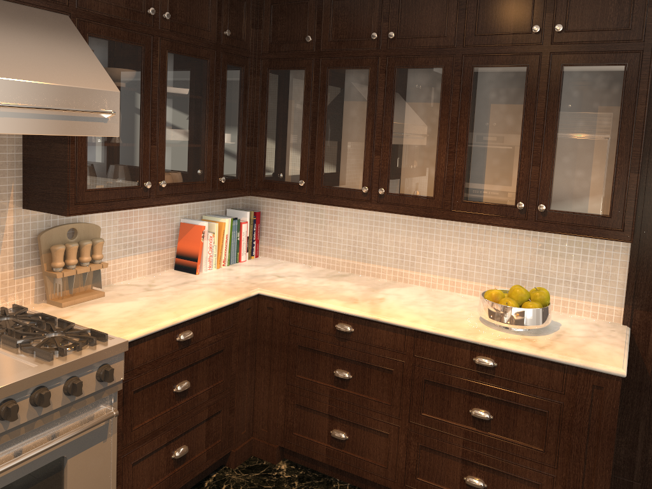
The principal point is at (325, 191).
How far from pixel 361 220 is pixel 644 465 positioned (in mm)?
1843

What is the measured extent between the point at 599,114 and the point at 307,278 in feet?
5.57

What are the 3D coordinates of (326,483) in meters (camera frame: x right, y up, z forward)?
(0.00, -1.45, 2.79)

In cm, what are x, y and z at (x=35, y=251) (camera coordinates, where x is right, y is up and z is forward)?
(-128, -26, 248)

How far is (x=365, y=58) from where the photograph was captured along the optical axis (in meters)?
2.88

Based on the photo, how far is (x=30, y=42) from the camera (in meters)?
1.90

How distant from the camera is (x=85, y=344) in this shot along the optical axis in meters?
2.05

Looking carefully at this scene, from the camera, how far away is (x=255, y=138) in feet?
10.7

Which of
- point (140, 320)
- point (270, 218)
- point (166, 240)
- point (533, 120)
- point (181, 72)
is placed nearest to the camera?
point (140, 320)

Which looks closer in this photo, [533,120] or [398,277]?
[533,120]

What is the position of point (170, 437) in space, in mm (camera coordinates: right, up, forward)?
(-680, -1080, 2464)

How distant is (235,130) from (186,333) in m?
1.18

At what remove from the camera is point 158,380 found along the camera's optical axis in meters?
2.38

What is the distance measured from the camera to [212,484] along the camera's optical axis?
8.96 ft

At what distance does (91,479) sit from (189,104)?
5.50ft

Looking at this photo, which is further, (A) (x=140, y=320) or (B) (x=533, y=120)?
(B) (x=533, y=120)

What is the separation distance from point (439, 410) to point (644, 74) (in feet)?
5.45

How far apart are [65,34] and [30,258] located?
1.01 metres

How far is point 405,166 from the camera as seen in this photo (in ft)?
9.24

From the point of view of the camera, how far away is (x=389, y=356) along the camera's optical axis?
2584mm

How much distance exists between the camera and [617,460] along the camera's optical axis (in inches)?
106

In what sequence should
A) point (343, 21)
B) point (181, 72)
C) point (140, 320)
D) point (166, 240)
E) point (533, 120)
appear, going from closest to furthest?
point (140, 320)
point (533, 120)
point (181, 72)
point (343, 21)
point (166, 240)
